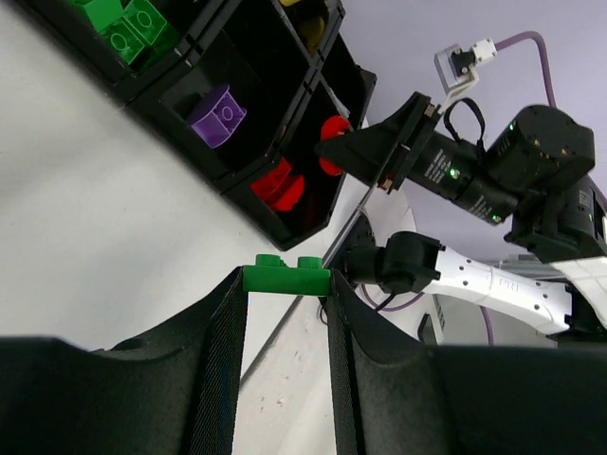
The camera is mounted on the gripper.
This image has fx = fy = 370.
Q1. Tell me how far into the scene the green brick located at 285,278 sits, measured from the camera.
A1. It's about 133 mm away.

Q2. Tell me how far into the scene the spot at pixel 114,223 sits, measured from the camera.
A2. It's about 319 mm away.

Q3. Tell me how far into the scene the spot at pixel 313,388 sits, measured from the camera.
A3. It's about 564 mm away.

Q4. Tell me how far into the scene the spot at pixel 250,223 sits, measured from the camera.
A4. It's about 454 mm away.

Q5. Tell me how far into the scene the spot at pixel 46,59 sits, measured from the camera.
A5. It's about 279 mm away.

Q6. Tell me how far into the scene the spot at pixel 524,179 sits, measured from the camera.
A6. It's about 319 mm away.

